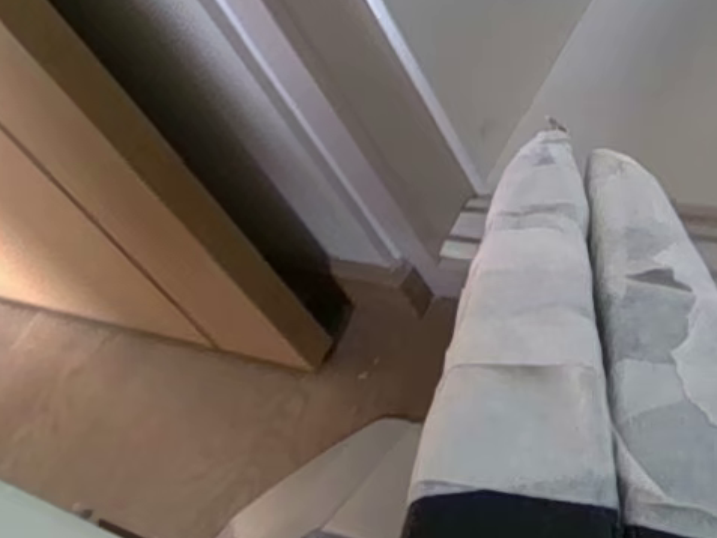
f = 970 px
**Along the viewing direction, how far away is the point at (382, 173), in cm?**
approximately 95.1 centimetres

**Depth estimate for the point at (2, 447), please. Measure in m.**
approximately 1.381 metres

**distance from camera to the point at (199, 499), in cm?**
approximately 114.1 centimetres

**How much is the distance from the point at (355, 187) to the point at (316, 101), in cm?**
approximately 12.1 centimetres

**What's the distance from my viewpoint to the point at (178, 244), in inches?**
approximately 39.5 inches

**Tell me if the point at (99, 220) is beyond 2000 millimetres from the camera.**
no

